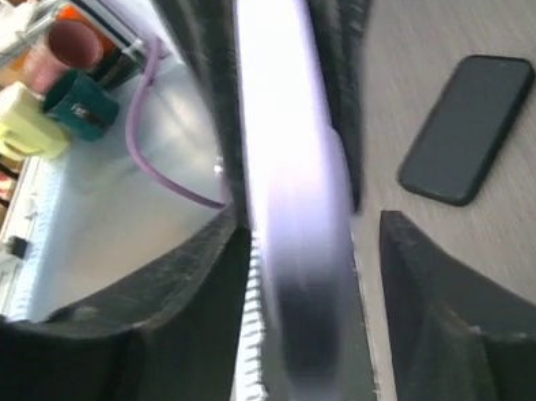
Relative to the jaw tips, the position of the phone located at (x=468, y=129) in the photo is higher.
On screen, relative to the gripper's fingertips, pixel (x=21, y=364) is lower.
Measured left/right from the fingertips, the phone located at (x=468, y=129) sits 128 millimetres right.
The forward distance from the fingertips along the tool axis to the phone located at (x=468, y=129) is 233 millimetres.
